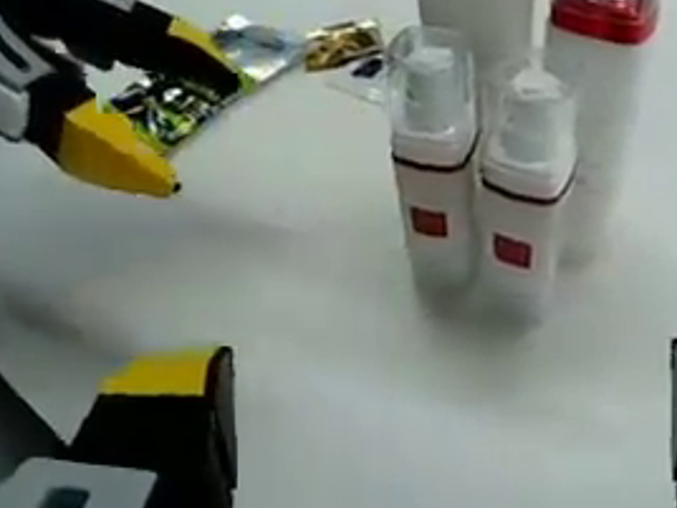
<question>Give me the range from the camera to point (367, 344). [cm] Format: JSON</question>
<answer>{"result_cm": 24.1}</answer>
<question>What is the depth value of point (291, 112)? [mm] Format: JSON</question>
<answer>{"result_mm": 363}</answer>
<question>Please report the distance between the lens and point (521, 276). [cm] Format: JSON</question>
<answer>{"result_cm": 19.9}</answer>
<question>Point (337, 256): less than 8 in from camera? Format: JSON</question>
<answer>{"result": false}</answer>
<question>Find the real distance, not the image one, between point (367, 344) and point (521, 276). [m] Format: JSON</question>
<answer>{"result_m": 0.077}</answer>
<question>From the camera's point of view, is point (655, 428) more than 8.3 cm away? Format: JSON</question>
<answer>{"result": true}</answer>
